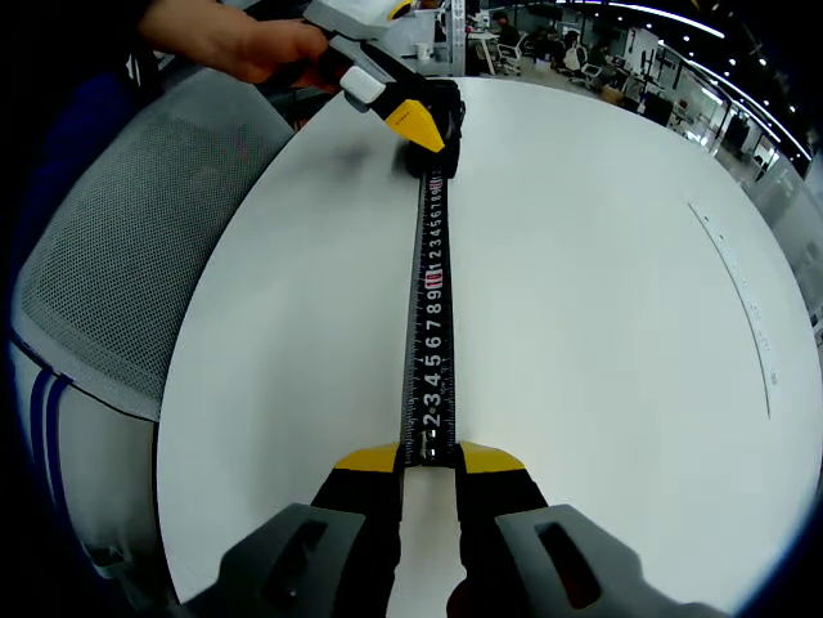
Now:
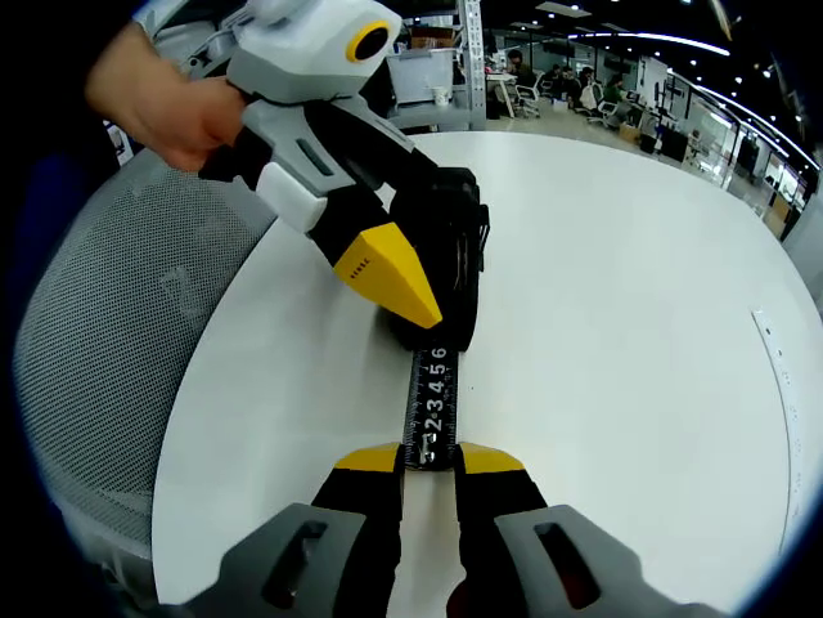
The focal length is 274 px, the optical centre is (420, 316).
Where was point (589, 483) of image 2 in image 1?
[548, 249]
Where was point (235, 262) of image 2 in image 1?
[262, 166]
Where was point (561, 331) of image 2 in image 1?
[516, 176]
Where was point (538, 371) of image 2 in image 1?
[501, 192]
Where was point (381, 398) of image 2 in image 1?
[399, 205]
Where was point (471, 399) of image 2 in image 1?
[459, 202]
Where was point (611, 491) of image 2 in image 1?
[567, 258]
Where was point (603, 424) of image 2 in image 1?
[551, 221]
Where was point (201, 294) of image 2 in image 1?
[235, 186]
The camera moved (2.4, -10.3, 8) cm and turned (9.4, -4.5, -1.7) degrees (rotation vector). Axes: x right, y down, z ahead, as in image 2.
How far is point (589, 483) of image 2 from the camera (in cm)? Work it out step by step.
Match in image 1: (548, 249)
Lens distortion: too large to triangulate
Depth by eye ≈ 10.1 cm
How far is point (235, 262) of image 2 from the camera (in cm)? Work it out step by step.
Match in image 1: (262, 166)
Lens distortion: too large to triangulate
Depth by eye ≈ 26.8 cm
